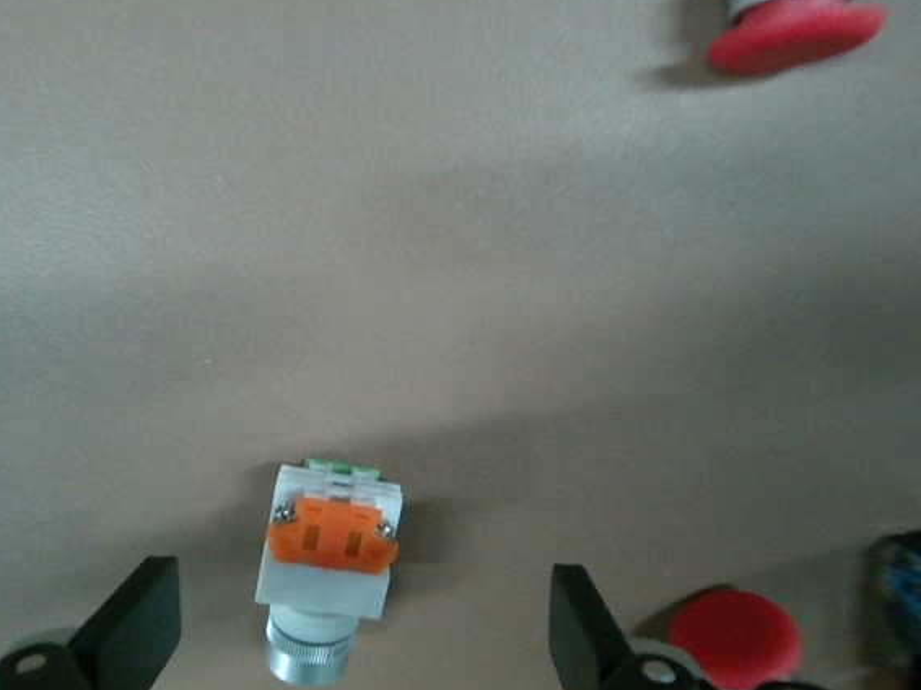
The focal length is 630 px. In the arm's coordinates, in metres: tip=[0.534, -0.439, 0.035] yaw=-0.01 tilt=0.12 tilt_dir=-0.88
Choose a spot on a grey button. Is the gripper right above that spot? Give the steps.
Grey button: at (331, 563)
Where the gripper would land: (365, 581)
Error right in the image ≈ -0.009 m
Error up in the image ≈ 0.006 m
Image right, in the arm's axes = (cos(yaw), sin(yaw)) = (cos(-0.01), sin(-0.01)) = (1.000, -0.010)
Image up, in the arm's axes = (-sin(yaw), cos(yaw)) = (0.010, 1.000)
Move = error right × image right + error up × image up = -0.009 × (1.000, -0.010) + 0.006 × (0.010, 1.000) = (-0.009, 0.006) m
Goal = tip + move = (0.534, -0.439) + (-0.009, 0.006) = (0.525, -0.433) m
Distance to move = √((-0.009)² + 0.006²) = 0.011 m
Lined up (within 0.02 m)? 0.011 < 0.02, so yes
